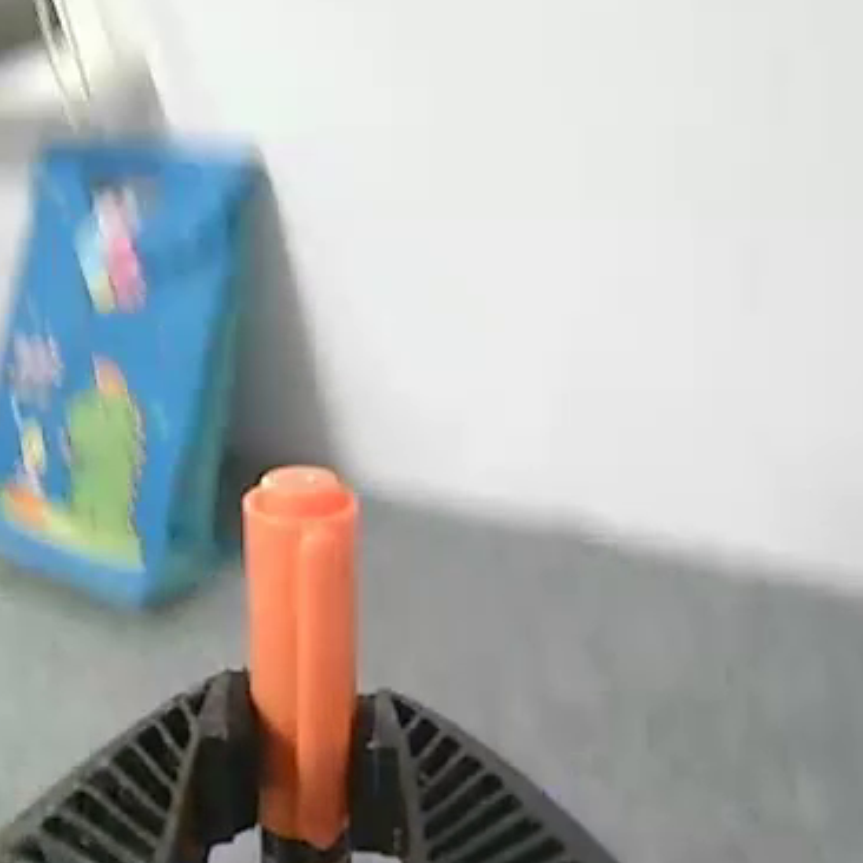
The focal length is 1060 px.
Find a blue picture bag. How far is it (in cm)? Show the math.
Location: (95, 479)
Edges: (84, 585), (128, 144)
Size in pixels = √((128 - 84)² + (585 - 144)²) = 443 px
Real size ≈ 30.3 cm
Depth = focal length × real size / size in pixels = 1060 × 30.3 / 443 = 72.5 cm
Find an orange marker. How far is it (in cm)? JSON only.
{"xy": [298, 512], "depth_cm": 10.4}
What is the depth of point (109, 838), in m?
0.096
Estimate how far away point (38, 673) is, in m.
0.657
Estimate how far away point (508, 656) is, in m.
0.542
